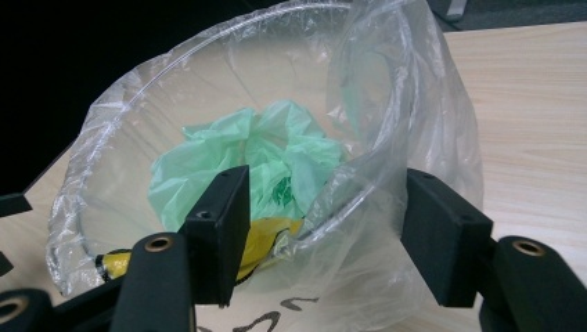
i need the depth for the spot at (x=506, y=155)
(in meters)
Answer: The camera is 0.244 m from the spot at (x=506, y=155).
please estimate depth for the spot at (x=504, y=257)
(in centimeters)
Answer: It's roughly 6.4 cm from the lens.
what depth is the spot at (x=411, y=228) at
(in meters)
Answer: Its depth is about 0.095 m.
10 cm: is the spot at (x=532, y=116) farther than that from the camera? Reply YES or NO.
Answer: YES
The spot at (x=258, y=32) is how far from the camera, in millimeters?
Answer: Looks like 205 mm.
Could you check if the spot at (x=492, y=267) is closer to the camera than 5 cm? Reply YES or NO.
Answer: NO
